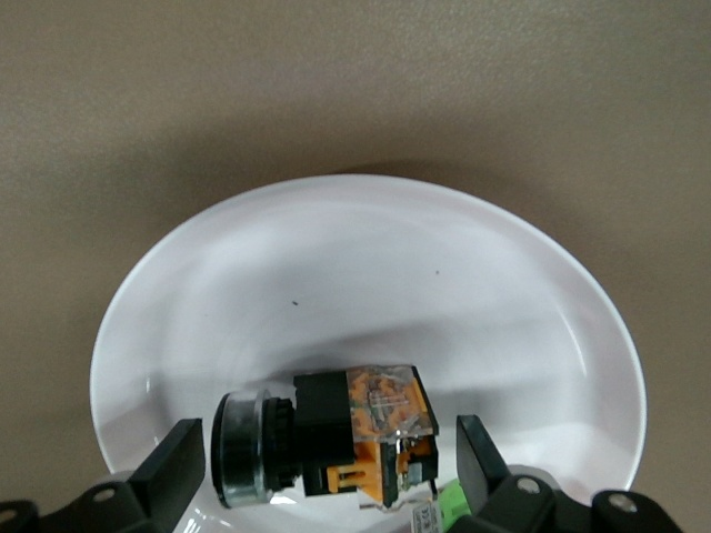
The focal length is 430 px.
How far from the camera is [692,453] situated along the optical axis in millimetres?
161

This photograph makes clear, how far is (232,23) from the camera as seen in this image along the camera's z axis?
120 mm

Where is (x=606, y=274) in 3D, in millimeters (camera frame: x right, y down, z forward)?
(80, 2, 138)

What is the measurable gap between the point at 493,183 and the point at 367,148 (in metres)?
0.040

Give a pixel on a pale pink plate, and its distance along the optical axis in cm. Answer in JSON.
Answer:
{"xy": [367, 267], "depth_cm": 14.0}

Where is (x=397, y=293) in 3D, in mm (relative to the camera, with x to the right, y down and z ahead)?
(13, 8, 143)

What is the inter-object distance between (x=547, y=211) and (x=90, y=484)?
217 millimetres

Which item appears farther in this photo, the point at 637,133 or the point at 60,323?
the point at 60,323

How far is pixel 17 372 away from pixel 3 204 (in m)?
0.070

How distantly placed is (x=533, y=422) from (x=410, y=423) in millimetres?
57

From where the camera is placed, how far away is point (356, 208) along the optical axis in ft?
0.425

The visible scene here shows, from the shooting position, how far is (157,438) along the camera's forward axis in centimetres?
16.6

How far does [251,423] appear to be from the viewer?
0.132 m

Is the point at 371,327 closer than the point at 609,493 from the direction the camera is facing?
No

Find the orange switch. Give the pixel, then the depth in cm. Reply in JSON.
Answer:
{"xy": [332, 439], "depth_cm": 12.7}

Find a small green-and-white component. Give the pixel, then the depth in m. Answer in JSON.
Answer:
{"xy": [453, 505], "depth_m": 0.162}

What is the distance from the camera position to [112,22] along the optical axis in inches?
4.80

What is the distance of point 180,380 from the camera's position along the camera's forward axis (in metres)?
0.161

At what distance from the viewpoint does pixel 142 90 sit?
0.128 metres
